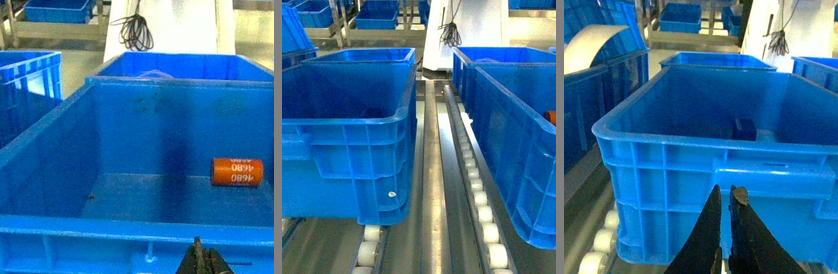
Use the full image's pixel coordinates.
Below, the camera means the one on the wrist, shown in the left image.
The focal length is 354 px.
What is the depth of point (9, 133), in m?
0.67
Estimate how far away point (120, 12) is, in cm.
131.5
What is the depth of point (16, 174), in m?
0.26
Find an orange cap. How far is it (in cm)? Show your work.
Position in the image: (237, 172)
Edges: (212, 172), (264, 172)
Span in pixels = 264 - 212 = 52 px
Real span ≈ 8.2 cm
Distance from the camera = focal length * real span / span in pixels = 354 * 8.2 / 52 = 55.8 cm
